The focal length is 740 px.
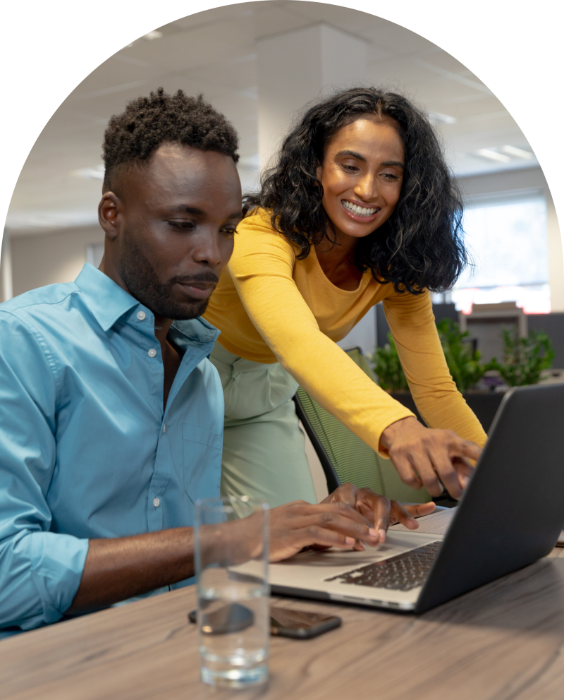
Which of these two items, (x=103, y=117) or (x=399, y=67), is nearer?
(x=399, y=67)

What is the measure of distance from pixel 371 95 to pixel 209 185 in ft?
1.96

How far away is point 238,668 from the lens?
55 cm

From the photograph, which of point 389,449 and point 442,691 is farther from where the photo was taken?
point 389,449

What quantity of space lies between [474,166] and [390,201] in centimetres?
810

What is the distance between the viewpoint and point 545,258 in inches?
364

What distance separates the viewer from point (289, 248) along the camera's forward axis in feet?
4.61

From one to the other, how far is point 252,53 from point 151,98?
14.0 ft

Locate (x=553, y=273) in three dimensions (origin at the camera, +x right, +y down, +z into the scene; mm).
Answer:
(3393, -955, 9188)

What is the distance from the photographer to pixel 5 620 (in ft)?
2.68

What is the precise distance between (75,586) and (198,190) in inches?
21.4

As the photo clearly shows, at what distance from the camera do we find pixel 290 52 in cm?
468

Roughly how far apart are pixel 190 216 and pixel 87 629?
573mm

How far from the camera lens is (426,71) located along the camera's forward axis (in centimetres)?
556

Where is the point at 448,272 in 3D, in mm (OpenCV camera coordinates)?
(355, -166, 1566)

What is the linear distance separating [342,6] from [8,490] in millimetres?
4135

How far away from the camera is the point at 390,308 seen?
165 cm

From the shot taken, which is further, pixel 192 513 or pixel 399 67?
pixel 399 67

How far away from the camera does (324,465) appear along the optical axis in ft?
5.86

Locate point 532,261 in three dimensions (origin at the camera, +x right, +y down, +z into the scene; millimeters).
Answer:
(3180, -1123, 9336)

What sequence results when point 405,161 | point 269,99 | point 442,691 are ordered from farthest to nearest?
point 269,99
point 405,161
point 442,691

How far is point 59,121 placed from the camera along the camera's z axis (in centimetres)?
657

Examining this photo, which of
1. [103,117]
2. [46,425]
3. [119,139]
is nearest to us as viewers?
[46,425]
